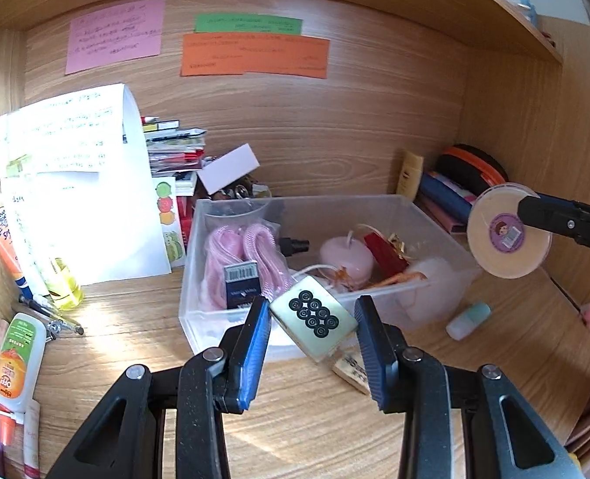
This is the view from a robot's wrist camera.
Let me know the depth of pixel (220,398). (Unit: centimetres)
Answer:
6.5 centimetres
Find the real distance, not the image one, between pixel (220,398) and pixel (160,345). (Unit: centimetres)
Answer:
18.5 centimetres
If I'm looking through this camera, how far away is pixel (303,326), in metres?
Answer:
0.108 metres
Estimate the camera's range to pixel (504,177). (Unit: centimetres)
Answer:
35.3 centimetres
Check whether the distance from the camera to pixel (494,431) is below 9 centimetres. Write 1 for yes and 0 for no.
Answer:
1
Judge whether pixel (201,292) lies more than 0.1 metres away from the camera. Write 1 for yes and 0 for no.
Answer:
1
